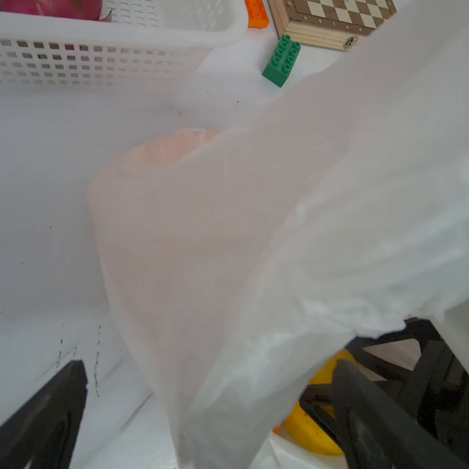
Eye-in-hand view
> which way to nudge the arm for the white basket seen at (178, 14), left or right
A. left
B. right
A. left
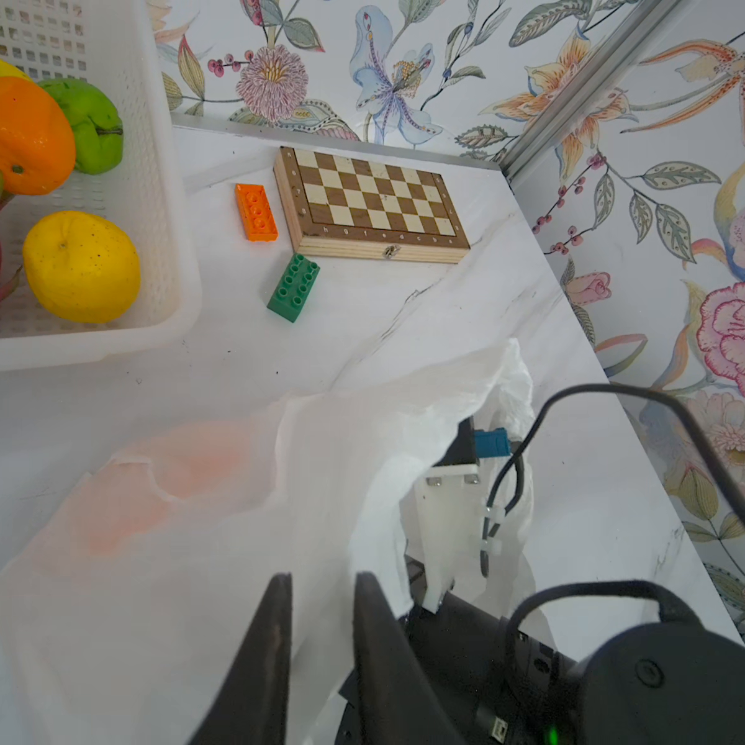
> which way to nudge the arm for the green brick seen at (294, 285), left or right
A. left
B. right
A. left
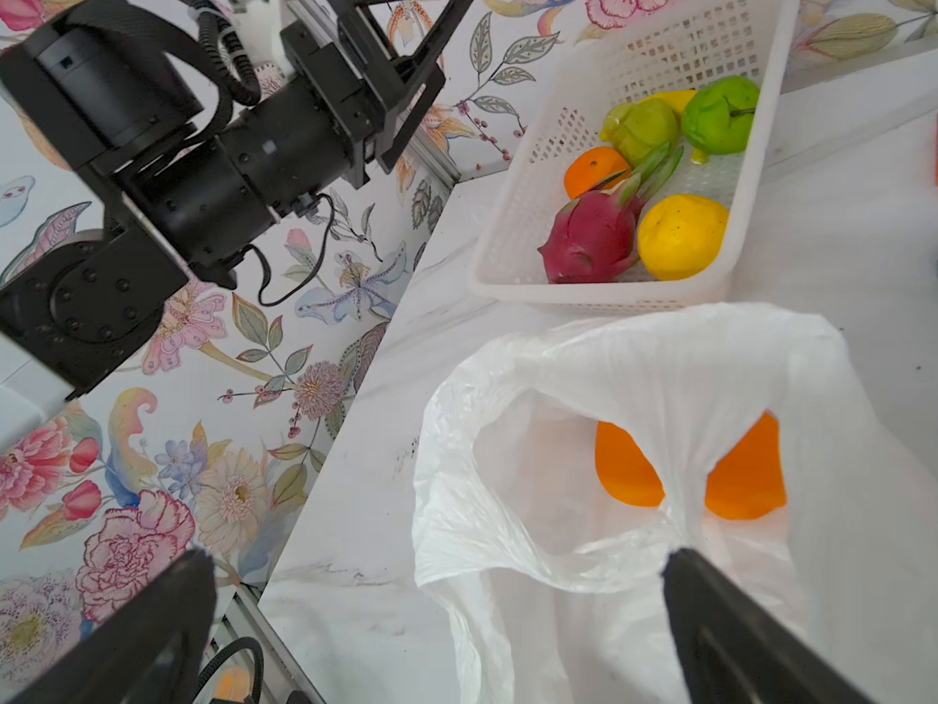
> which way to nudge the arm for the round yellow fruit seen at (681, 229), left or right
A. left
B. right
B. right
